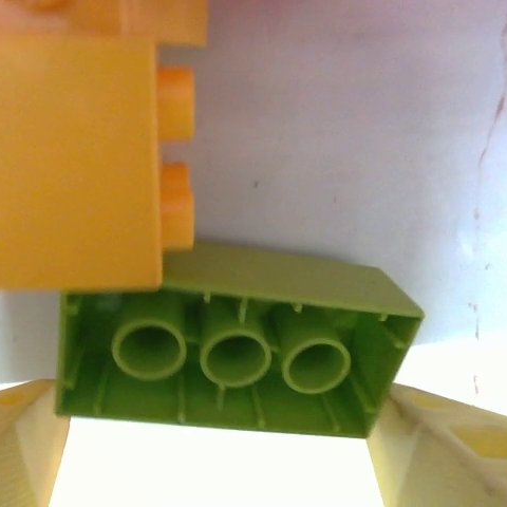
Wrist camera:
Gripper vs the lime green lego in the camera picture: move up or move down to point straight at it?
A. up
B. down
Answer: A
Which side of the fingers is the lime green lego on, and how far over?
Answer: Right by 7 mm.
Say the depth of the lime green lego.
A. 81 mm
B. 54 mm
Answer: A
